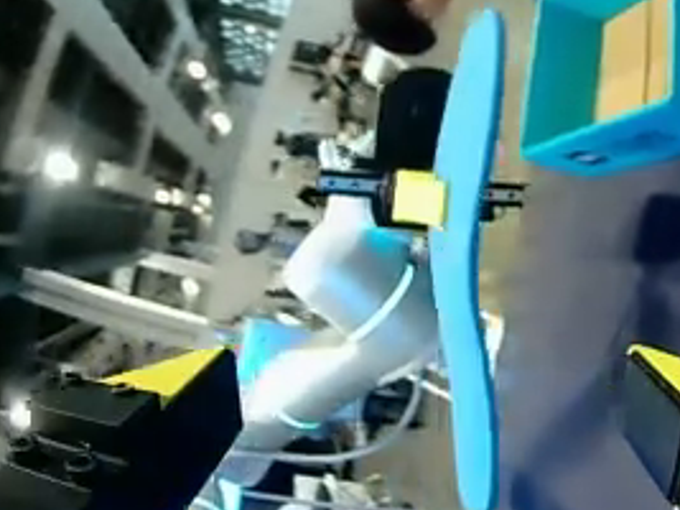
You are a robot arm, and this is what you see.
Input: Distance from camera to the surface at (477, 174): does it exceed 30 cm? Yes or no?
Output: no
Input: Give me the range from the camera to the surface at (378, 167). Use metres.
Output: Around 0.364 m.
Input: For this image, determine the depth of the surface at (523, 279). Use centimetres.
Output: Roughly 99.8 cm from the viewpoint.
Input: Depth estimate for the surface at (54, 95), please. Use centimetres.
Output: 588.1 cm.
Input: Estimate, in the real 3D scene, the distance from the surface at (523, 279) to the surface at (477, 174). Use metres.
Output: It comes to 0.832 m.
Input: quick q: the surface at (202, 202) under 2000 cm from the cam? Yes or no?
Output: yes
